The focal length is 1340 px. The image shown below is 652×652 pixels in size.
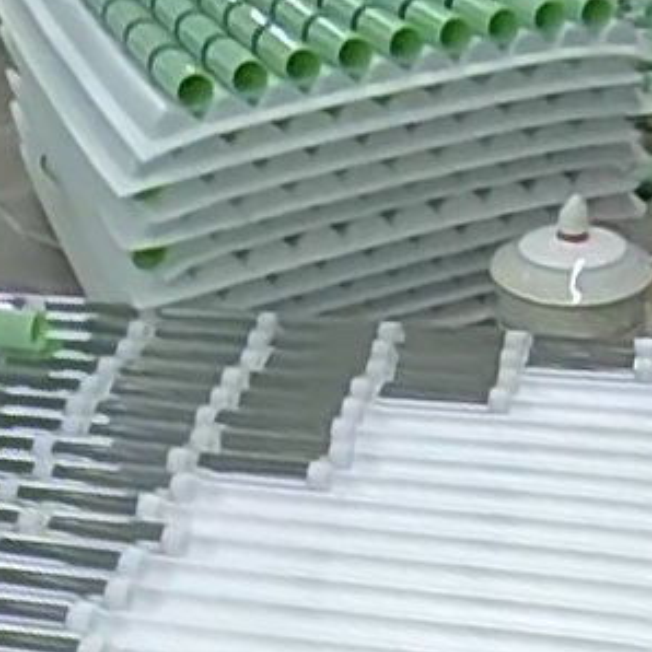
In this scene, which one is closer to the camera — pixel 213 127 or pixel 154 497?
pixel 154 497

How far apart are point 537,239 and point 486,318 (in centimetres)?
8.8

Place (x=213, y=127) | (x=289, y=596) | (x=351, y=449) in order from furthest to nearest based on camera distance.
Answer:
(x=213, y=127)
(x=351, y=449)
(x=289, y=596)

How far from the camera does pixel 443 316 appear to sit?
79.3cm

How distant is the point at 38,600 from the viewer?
20.71 inches

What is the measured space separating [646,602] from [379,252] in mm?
301

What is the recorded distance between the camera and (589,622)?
508mm

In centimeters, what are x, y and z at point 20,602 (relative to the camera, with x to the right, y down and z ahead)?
(-11.8, 10.7, 52.6)

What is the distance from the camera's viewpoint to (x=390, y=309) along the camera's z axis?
78.0 cm

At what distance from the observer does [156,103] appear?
693 mm

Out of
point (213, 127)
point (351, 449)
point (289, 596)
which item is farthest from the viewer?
point (213, 127)

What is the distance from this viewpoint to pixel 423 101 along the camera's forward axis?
719mm

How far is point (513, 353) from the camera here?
2.180 feet

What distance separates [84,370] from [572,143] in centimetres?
30.5

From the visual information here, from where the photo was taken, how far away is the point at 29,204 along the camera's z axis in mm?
1045

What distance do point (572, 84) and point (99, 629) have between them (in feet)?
1.34

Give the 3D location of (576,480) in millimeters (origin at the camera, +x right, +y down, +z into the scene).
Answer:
(109, 67, 585)

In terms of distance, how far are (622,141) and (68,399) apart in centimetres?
35.3

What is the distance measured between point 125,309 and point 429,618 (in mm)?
277

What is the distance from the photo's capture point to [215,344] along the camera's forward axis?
69.5 cm

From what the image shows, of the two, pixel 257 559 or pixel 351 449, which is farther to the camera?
pixel 351 449

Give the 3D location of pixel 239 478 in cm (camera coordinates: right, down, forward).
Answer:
(-3.8, 6.7, 59.5)
